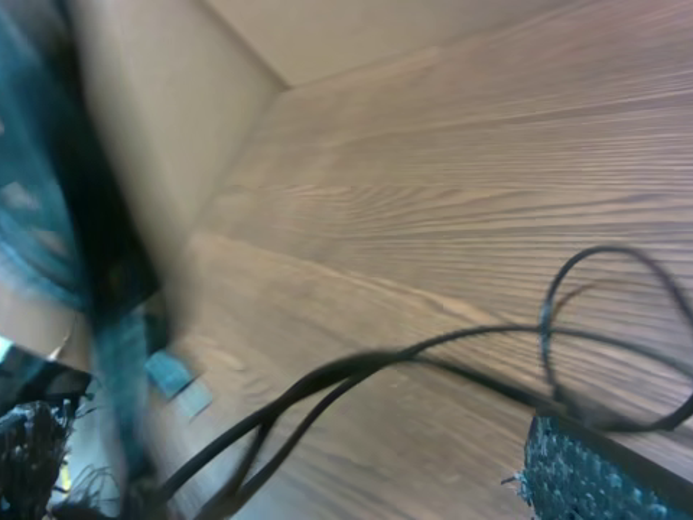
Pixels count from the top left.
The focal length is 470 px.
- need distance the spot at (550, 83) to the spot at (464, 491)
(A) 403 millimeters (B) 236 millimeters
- A
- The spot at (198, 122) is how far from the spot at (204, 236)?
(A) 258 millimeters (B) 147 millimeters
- A
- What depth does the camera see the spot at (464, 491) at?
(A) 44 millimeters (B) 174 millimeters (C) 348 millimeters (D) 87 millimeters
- C
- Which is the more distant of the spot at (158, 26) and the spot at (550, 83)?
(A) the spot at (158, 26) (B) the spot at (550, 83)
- A
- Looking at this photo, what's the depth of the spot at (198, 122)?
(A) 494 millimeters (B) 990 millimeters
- B
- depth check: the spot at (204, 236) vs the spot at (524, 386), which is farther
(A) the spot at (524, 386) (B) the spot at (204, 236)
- B
